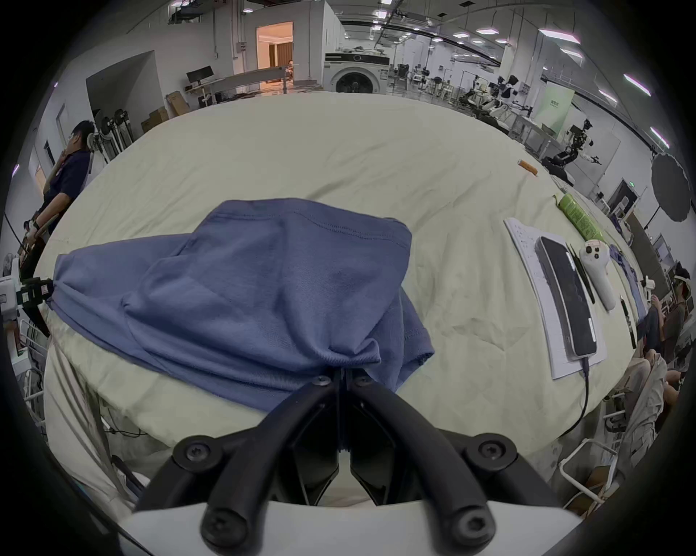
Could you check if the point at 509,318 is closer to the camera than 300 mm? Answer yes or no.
yes

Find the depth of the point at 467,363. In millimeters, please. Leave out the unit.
131

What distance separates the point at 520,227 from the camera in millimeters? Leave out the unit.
223

